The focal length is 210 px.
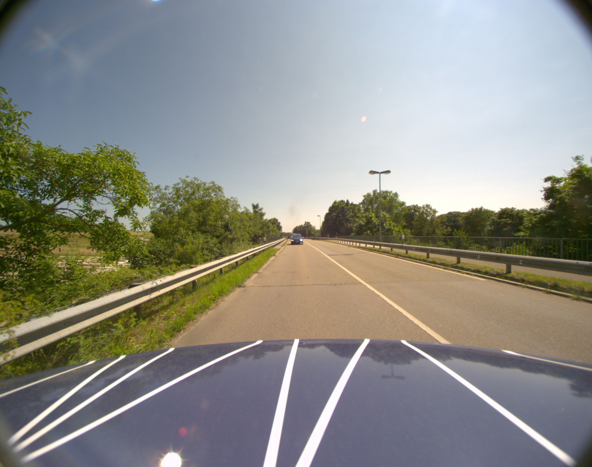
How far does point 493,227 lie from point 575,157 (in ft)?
143

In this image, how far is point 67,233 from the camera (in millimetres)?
5134

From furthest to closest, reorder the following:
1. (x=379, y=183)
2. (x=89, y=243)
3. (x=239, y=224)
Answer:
1. (x=239, y=224)
2. (x=379, y=183)
3. (x=89, y=243)

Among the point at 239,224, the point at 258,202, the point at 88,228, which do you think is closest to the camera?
the point at 88,228

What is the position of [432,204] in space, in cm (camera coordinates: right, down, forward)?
(4376, -1027, 6735)

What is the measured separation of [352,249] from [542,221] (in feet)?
32.0

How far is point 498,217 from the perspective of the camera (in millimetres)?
42078

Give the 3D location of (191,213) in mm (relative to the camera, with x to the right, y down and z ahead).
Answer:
(-7975, -1700, 15764)

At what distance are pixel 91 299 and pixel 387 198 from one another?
7077cm

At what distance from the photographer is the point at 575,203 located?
29.9 ft

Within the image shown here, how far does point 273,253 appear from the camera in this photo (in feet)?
55.4

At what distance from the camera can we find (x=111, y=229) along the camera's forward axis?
5.43 m

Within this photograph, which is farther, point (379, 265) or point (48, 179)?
point (379, 265)

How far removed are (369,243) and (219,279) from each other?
1555cm

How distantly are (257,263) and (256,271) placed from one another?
171cm

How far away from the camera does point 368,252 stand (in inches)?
527

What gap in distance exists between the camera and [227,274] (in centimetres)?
815

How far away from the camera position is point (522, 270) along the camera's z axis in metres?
6.20

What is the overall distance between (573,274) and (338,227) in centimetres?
5097

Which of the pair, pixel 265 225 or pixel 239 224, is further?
pixel 265 225

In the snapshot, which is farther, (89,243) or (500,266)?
(500,266)

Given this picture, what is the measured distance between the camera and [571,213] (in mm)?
9221

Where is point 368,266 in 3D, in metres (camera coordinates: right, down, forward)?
(2.88, 1.23, 8.34)
